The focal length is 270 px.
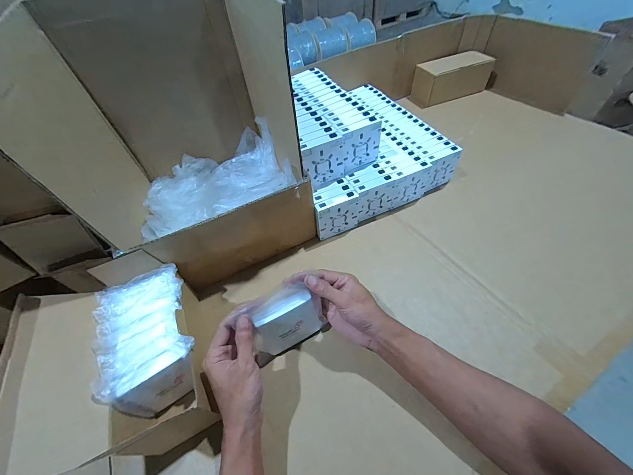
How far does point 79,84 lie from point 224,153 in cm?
27.1

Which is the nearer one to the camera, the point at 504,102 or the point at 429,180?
the point at 429,180

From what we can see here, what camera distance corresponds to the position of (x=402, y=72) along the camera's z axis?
0.809 m

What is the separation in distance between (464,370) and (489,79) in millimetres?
899

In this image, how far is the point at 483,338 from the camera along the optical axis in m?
0.407

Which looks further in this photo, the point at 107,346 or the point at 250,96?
the point at 250,96

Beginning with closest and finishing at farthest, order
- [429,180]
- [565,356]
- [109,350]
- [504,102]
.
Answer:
[109,350], [565,356], [429,180], [504,102]

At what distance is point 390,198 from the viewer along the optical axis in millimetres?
552

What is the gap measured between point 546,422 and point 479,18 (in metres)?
0.994

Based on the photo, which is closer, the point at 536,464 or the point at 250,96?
the point at 536,464

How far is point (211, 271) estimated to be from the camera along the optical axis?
1.530 feet

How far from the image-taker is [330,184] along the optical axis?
52.5 centimetres

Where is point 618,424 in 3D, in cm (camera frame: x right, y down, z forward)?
(101.8, 63.1, 89.6)

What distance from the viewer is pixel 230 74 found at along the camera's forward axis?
21.20 inches

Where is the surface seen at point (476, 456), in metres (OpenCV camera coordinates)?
(0.189, 0.260, 0.316)

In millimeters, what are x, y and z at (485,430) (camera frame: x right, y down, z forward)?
(188, 215, 297)

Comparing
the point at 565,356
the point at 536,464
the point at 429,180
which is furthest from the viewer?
the point at 429,180

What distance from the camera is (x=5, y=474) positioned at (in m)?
0.235

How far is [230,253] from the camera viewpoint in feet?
1.526

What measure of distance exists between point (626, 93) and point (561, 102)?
1.426 meters

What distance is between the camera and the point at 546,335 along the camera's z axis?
1.301 feet

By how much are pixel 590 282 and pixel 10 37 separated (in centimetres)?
87.7

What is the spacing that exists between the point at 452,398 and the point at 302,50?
288.0 cm
